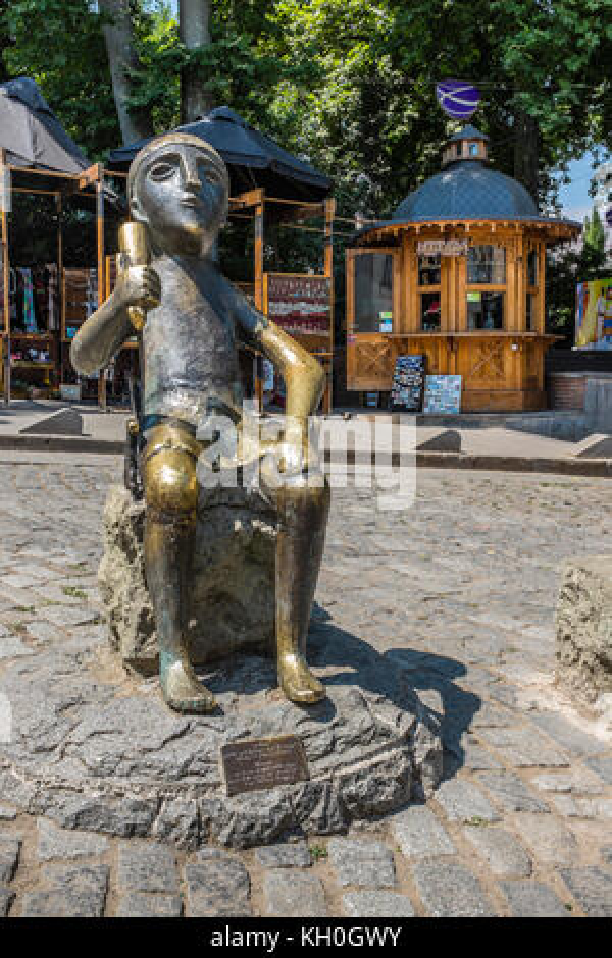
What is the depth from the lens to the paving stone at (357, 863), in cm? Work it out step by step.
Edge pixels: (330, 863), (394, 863)
Real size parallel to the image plane ~ 17.1 cm
Size in pixels = 394 - 330 = 64 px
Focal length ~ 890 px
Depth = focal length * real size / size in pixels = 890 * 17.1 / 64 = 237.8 cm
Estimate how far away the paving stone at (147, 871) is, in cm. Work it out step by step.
Edge pixels: (117, 868), (177, 868)
Real size parallel to the image plane ~ 15.5 cm
Size in pixels = 177 - 117 = 60 px
Depth = focal length * real size / size in pixels = 890 * 15.5 / 60 = 229.9 cm
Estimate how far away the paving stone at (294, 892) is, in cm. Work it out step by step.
Edge pixels: (262, 892), (324, 892)
Real size parallel to the image plane ~ 15.5 cm
Size in pixels = 324 - 262 = 62 px
Depth = focal length * real size / size in pixels = 890 * 15.5 / 62 = 222.5 cm
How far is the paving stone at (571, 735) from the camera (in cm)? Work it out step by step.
Edge pixels: (536, 712), (605, 754)
Real size parallel to the image plane ~ 29.7 cm
Size in pixels = sqrt((605 - 536)**2 + (754 - 712)**2) = 81 px
Depth = focal length * real size / size in pixels = 890 * 29.7 / 81 = 326.3 cm
